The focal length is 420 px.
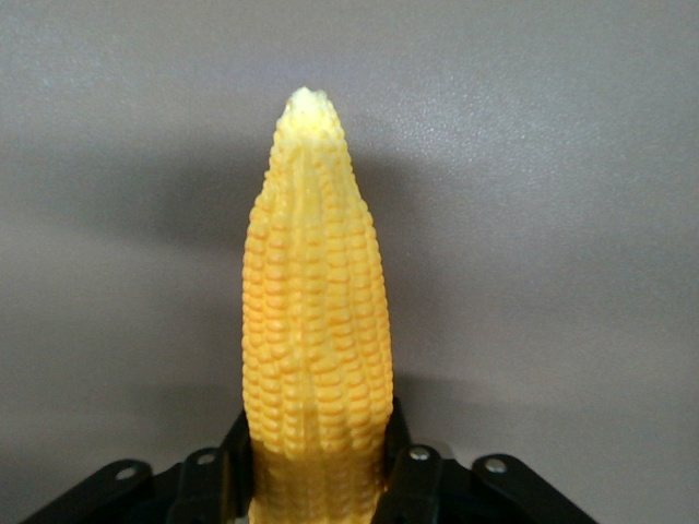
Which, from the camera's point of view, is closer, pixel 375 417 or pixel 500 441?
pixel 375 417

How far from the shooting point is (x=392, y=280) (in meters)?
0.145

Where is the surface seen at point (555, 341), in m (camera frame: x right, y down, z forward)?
(0.071, 0.027, 0.147)

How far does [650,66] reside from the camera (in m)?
0.126

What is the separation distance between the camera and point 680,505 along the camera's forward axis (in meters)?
0.158

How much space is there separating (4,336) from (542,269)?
0.197 meters

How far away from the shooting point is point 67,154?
5.56 inches

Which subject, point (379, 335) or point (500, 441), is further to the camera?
point (500, 441)

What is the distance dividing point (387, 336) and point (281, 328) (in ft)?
0.107

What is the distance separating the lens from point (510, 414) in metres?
0.153

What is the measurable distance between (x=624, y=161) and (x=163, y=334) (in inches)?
6.58

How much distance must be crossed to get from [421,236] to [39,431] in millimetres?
167

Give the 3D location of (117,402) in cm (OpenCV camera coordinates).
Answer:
(-9.0, 5.3, 16.1)

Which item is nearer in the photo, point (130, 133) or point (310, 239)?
point (310, 239)

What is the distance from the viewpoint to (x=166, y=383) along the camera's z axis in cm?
15.8

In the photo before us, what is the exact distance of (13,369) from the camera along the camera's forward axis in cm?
16.0

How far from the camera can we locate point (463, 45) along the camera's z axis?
5.03 inches

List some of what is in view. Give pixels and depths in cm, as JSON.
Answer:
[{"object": "corn", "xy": [314, 329], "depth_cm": 11.2}]
